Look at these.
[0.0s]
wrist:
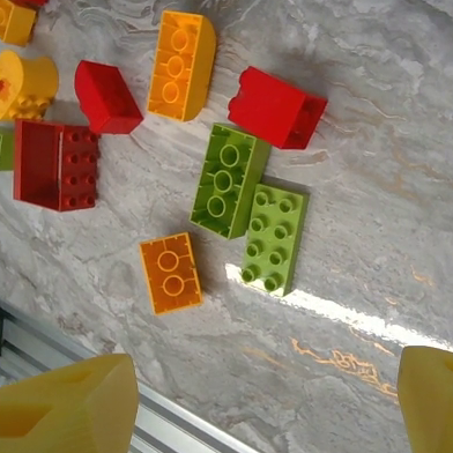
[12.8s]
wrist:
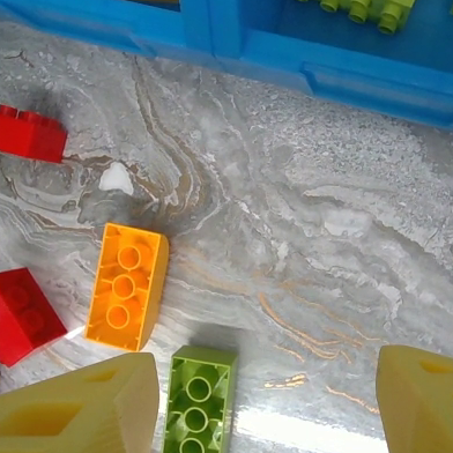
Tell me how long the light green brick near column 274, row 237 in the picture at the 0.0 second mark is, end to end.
0.061 m
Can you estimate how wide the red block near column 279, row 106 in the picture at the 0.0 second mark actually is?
0.032 m
